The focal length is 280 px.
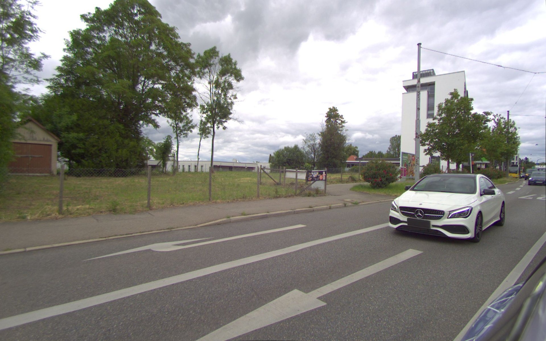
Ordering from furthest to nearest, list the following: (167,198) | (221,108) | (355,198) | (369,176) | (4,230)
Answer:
(221,108), (369,176), (355,198), (167,198), (4,230)

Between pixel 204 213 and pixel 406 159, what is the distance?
29937mm

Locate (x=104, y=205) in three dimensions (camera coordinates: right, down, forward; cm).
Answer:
(-508, 114, 871)

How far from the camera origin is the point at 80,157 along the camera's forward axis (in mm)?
21028

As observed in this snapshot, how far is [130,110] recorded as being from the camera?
24986 mm

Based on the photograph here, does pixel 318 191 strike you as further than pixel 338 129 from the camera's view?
No

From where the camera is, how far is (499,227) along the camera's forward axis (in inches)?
284

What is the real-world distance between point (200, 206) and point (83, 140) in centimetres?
1586

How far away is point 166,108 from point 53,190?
13.1 meters

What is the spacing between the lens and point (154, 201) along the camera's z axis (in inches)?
369

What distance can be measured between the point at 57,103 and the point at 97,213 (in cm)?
1739

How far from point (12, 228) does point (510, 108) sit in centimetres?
6195

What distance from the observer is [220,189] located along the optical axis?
14.9 meters

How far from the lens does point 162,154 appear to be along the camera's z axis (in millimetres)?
27202

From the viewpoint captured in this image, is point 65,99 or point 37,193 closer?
point 37,193

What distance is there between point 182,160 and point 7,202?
61.8 metres

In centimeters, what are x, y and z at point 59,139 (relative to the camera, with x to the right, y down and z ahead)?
(-1461, -183, 1969)

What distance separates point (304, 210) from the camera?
983 cm

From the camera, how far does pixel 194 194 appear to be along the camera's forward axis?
1244 centimetres

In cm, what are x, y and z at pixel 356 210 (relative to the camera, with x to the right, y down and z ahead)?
(316, 149, 1024)

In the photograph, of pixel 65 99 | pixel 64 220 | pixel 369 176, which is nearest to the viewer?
pixel 64 220

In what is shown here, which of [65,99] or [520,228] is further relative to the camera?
[65,99]

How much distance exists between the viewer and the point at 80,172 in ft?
68.0
